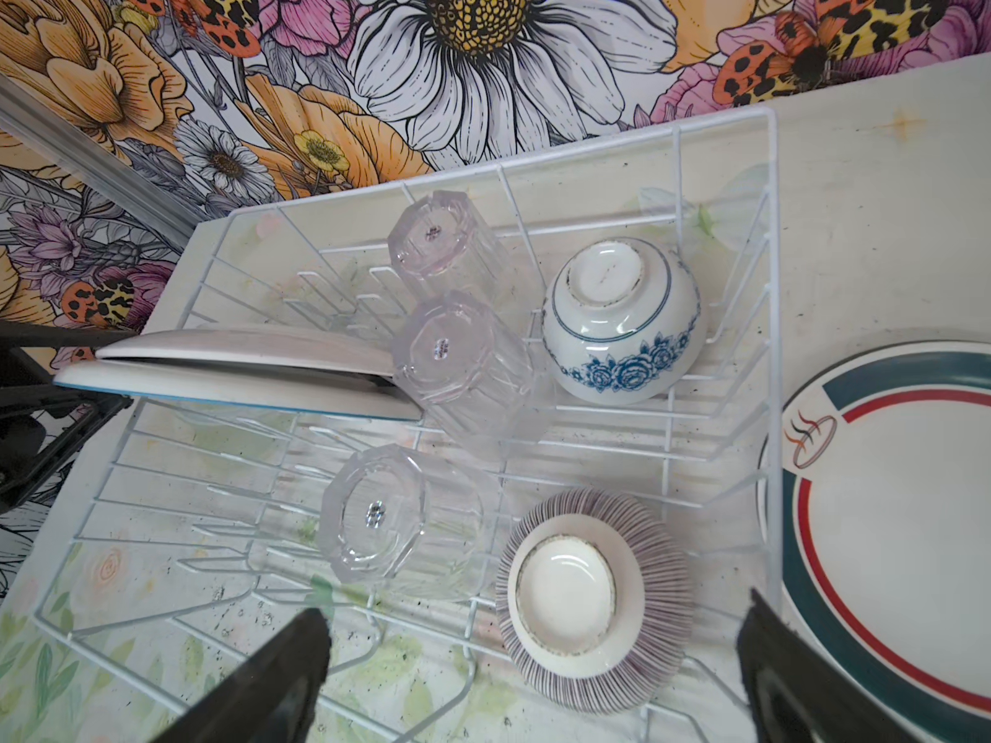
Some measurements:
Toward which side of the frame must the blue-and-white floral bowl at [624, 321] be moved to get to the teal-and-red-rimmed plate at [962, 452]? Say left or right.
right
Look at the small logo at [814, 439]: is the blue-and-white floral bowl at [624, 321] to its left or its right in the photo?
left
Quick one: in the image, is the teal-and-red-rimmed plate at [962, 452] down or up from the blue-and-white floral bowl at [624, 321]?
down
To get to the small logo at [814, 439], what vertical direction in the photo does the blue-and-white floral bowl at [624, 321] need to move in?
down
